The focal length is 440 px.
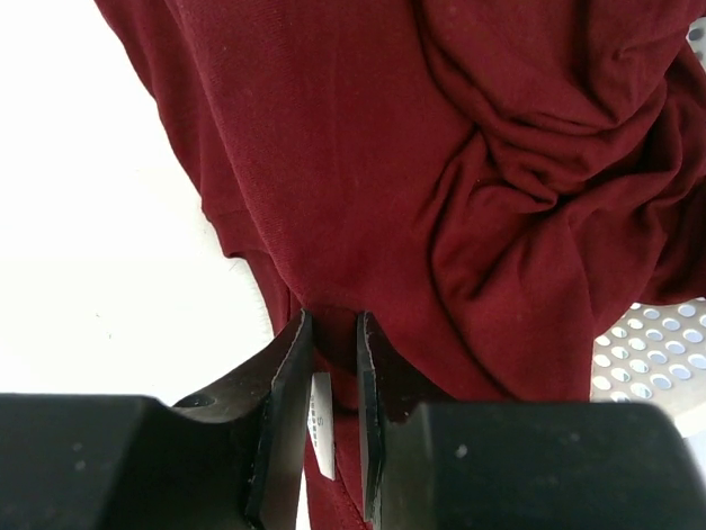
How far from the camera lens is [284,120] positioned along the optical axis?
149 mm

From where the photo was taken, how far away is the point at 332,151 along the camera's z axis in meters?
0.17

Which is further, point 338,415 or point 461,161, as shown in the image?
point 461,161

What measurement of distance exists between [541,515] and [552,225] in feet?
0.68

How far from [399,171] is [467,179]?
0.115 feet

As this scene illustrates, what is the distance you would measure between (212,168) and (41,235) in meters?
0.08

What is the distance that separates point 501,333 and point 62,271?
0.661 ft

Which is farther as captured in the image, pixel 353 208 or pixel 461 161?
pixel 461 161

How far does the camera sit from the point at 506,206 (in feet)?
0.70

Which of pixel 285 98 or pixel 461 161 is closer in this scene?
pixel 285 98

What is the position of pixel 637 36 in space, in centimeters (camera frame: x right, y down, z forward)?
(11.1, -8.9, 17.0)

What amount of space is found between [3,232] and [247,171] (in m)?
0.12

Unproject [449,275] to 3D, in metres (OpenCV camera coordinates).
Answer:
(0.045, 0.005, 0.207)

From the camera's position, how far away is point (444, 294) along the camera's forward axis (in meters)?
0.20

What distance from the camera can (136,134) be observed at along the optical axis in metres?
0.19

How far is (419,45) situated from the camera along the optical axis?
18.2 centimetres

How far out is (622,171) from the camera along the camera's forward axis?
21.9cm

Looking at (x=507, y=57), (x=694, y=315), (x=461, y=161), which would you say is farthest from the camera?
(x=694, y=315)

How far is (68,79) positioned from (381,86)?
0.13 m

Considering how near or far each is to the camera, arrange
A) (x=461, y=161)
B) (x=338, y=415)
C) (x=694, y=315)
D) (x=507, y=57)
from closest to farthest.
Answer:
(x=338, y=415) < (x=507, y=57) < (x=461, y=161) < (x=694, y=315)

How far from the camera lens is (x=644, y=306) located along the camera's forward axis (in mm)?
235

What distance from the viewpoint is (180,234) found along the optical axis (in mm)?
204

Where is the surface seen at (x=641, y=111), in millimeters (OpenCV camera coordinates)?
(131, -70, 199)
